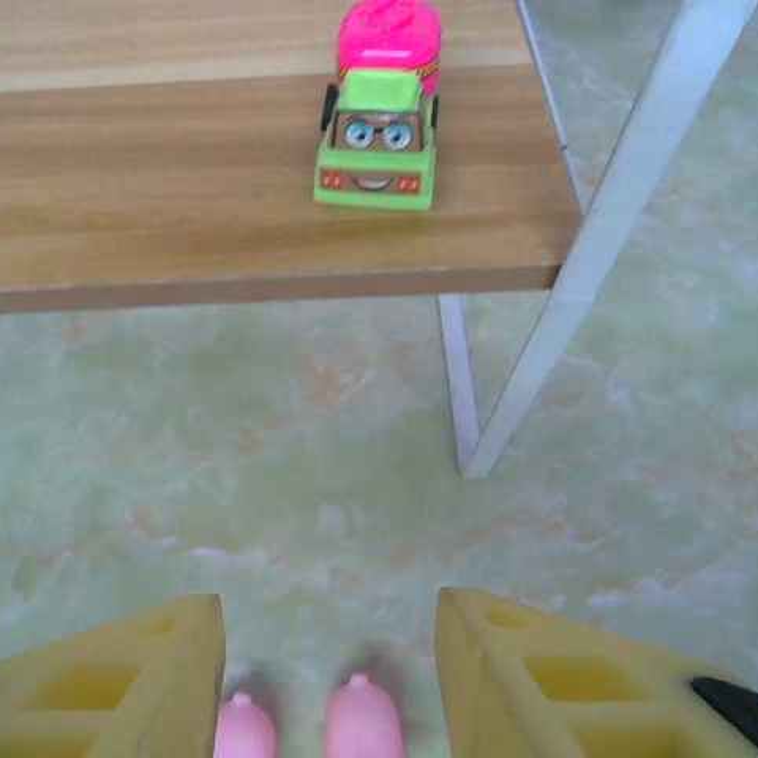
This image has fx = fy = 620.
the pink-topped toy near (382, 32) approach depth from the gripper tips (cm)	10
tool-frame planar gripper move to the pink-topped toy near (382, 32) (cm)	1 to the right, then 9 up
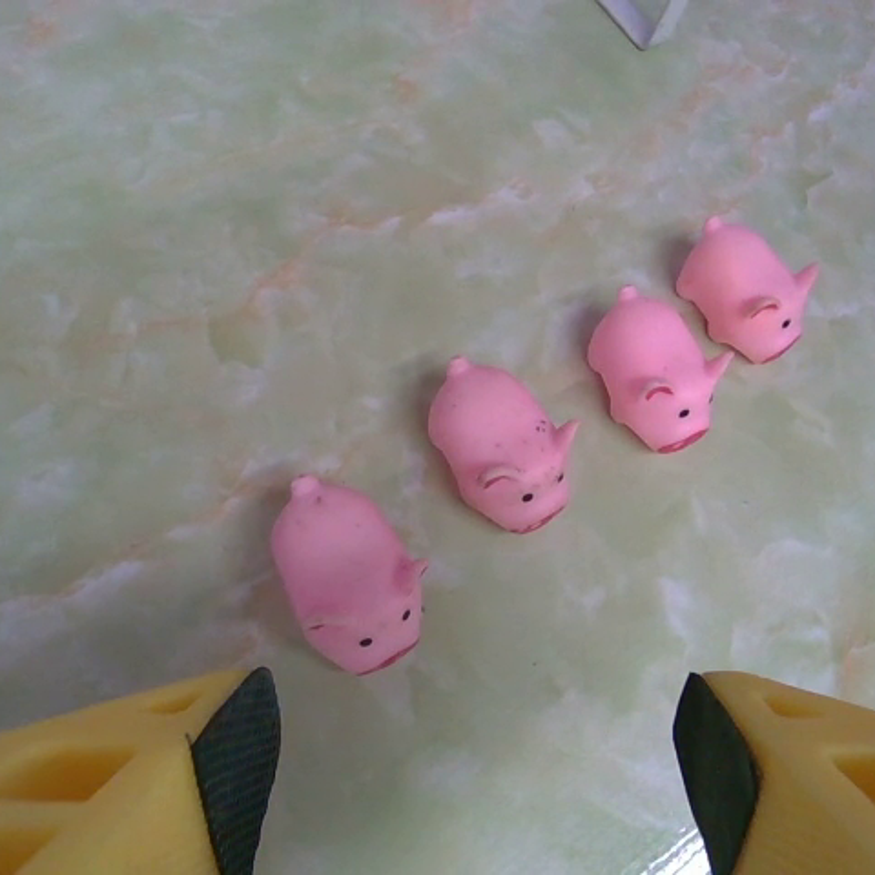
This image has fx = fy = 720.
the pink pig near (349, 573) approach depth from the gripper tips (cm)	6
